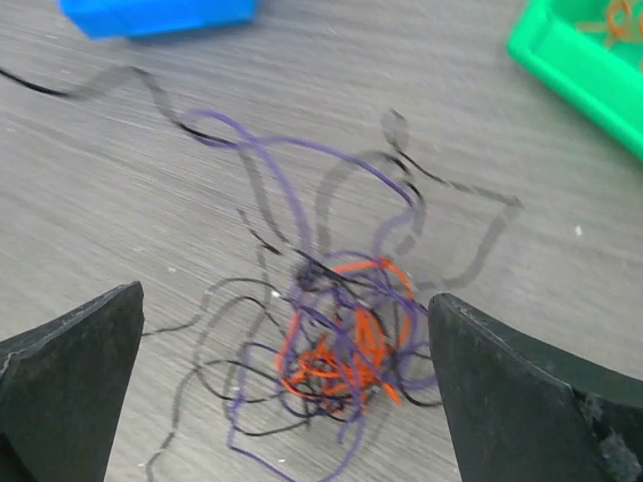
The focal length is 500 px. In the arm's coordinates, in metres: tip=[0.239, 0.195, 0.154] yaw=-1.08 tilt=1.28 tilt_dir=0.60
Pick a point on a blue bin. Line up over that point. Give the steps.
Blue bin: pixel (120, 3)
Where the gripper would land: (377, 366)
Error right in the image ~ -0.165 m
Error up in the image ~ 0.265 m
Image right, in the arm's axes = (cos(yaw), sin(yaw)) = (cos(-1.08), sin(-1.08)) = (0.471, -0.882)
Image up, in the arm's axes = (-sin(yaw), cos(yaw)) = (0.882, 0.471)
Move = error right * image right + error up * image up = -0.165 * (0.471, -0.882) + 0.265 * (0.882, 0.471) = (0.156, 0.270) m
Target = tip + move = (0.239, 0.195) + (0.156, 0.270) = (0.395, 0.465) m
Distance to move = sqrt(0.156**2 + 0.270**2) = 0.312 m
Lined up already (within 0.02 m)? 0.312 >= 0.02, so no
